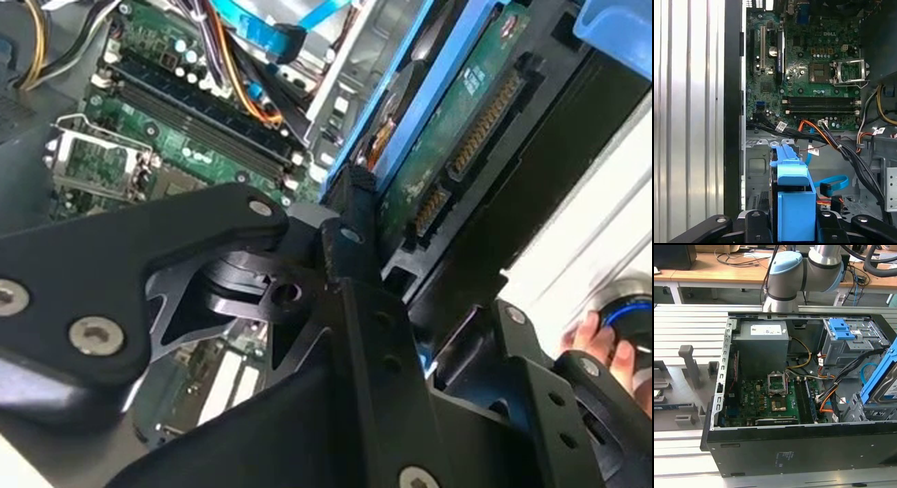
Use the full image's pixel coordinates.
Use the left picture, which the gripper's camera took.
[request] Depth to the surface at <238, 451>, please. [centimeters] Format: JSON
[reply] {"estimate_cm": 6.5}
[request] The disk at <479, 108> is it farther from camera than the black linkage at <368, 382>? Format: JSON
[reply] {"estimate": true}
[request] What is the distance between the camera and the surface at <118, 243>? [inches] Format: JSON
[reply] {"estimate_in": 3.3}
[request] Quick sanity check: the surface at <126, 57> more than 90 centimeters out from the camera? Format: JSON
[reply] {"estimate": false}
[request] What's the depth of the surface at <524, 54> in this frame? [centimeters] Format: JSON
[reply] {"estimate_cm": 10.7}
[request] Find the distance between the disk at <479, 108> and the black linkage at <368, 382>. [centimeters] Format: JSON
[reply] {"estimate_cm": 6.9}
